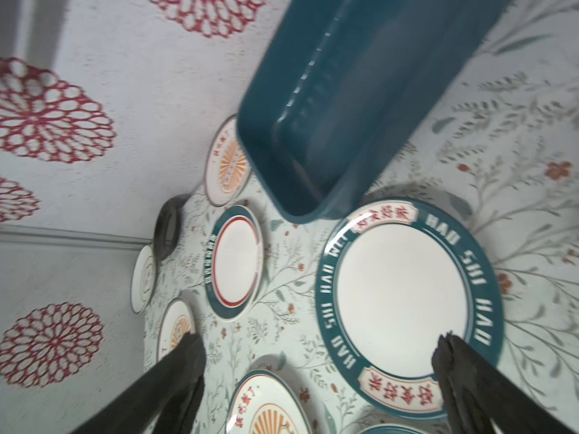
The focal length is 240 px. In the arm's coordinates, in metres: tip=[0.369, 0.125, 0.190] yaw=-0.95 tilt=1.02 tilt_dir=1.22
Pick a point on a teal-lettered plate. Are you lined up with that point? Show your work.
Teal-lettered plate: at (405, 281)
Where the gripper would land if it went straight down: (449, 318)
Error right in the image ≈ -0.035 m
Error up in the image ≈ 0.031 m
Image right, in the arm's axes = (cos(yaw), sin(yaw)) = (cos(-0.95), sin(-0.95)) = (0.582, -0.813)
Image up, in the arm's axes = (-sin(yaw), cos(yaw)) = (0.813, 0.582)
Move = error right * image right + error up * image up = -0.035 * (0.582, -0.813) + 0.031 * (0.813, 0.582) = (0.005, 0.046) m
New position = tip + move = (0.369, 0.125) + (0.005, 0.046) = (0.374, 0.171) m
Length of the move = sqrt(0.005^2 + 0.046^2) = 0.046 m
Lined up (within 0.02 m)? 0.046 >= 0.02, so no
